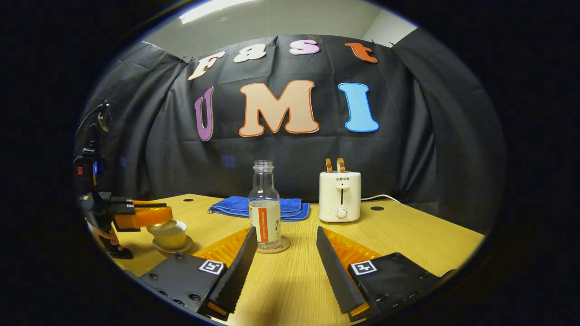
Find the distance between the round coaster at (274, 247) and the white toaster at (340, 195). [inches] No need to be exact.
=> 9
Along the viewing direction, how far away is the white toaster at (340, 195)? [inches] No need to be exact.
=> 14
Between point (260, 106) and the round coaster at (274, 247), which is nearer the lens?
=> round coaster at (274, 247)
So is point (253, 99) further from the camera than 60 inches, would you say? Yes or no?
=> no
